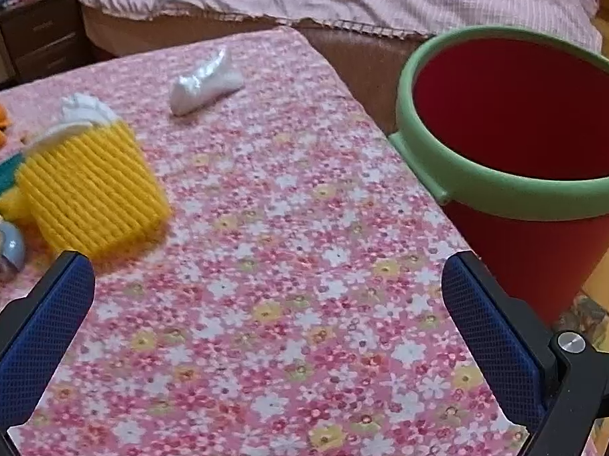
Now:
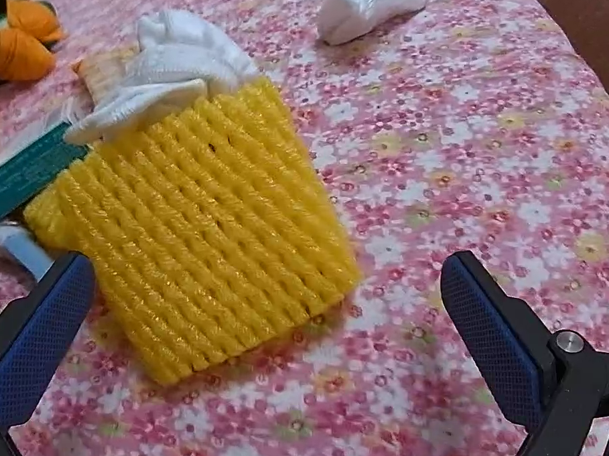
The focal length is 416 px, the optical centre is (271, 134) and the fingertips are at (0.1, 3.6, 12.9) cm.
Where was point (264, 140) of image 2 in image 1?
[120, 147]
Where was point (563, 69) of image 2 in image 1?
[327, 105]
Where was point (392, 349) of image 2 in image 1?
[191, 249]
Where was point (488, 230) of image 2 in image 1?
[253, 191]
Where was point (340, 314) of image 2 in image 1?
[164, 237]
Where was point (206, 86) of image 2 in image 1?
[92, 125]
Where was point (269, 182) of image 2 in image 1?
[122, 165]
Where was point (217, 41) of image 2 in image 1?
[102, 108]
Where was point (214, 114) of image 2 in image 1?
[95, 136]
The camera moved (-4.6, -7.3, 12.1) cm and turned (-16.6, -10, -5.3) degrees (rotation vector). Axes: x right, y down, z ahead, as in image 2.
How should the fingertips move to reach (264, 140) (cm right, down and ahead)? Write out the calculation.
Same point in image 1: (120, 147)
Lens distortion: small
With the camera's turn undone = (120, 147) rotated by (16.6, 10, 5.3) degrees = (199, 15)
Disparity in y = 15 - 140 = -125 px
Pixels from centre = 15 - 134 = -119 px
Depth = (focal length * move down - pixels from centre * move ahead) / disparity = (416 * (-7.3) - (-119) * 12.1) / (-125) = (-3036.8 - (-1439.9)) / (-125) = -1596.9 / (-125) = 12.8 cm
Right of the camera = (x - centre x) * depth / focal length = (264 - 271) * 12.8 / 416 = -0.2 cm
Down from the camera = (y - centre y) * depth / focal length = (140 - 134) * 12.8 / 416 = 0.2 cm
From the fingertips = (right, down, depth) - fingertips = (-0.2, 0.2, 12.8) - (0.1, 3.6, 12.9) = (-0.3, -3.4, -0.1) cm
Would closing now pinch that exact spot? no
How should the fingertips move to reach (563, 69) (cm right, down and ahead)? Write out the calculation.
Same point in image 1: (327, 105)
Lens distortion: too large to triangulate
Depth by eye ≈ 17.4 cm
Right of the camera ≈ 15.1 cm
Down from the camera ≈ -3.4 cm
From the fingertips = (right, down, depth) - fingertips = (15.1, -3.4, 17.4) - (0.1, 3.6, 12.9) = (15.0, -7.0, 4.5) cm
Would closing now pinch that exact spot? no
